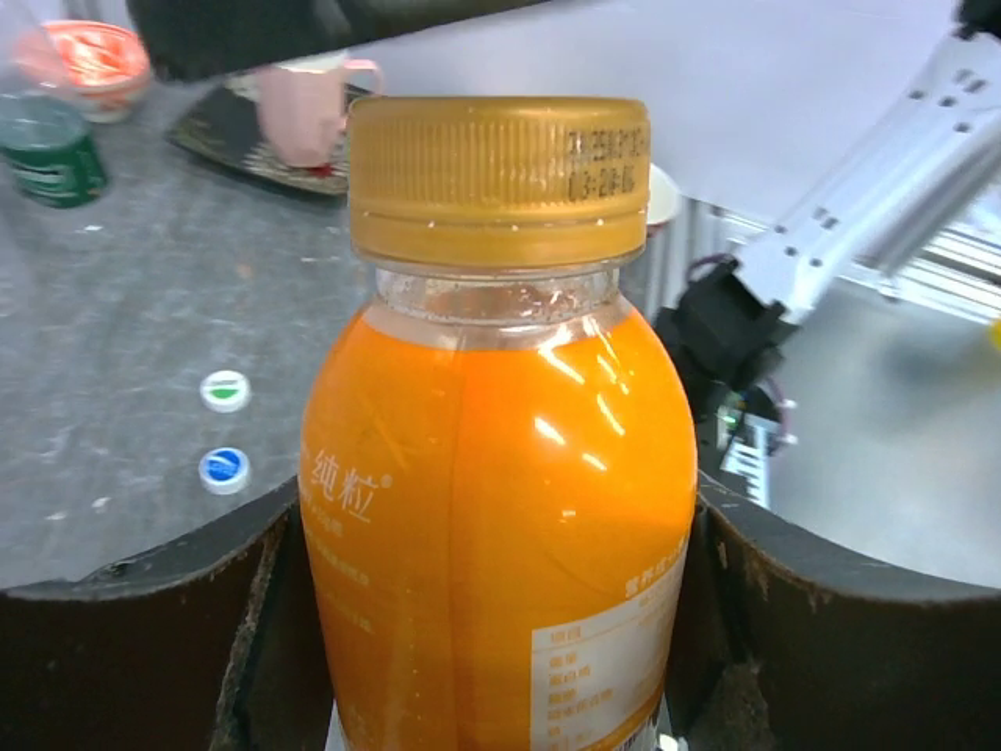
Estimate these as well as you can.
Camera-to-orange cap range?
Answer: approximately 6.5 cm
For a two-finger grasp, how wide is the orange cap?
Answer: approximately 1.8 cm
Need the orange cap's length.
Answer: approximately 3.5 cm
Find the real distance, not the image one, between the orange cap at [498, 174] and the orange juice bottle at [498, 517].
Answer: approximately 3.8 cm
